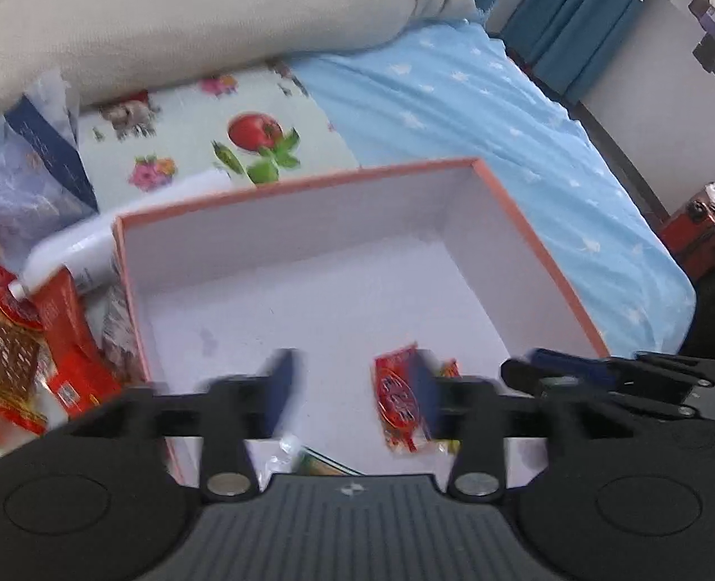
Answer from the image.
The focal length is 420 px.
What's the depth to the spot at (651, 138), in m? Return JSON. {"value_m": 1.672}
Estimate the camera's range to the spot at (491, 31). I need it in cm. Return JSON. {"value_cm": 200.1}
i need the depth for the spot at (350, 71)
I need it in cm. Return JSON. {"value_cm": 57.4}
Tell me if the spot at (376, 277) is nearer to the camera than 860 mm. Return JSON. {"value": true}
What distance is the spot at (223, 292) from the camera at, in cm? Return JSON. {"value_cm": 37.0}
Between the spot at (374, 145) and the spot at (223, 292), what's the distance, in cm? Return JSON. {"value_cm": 27.3}
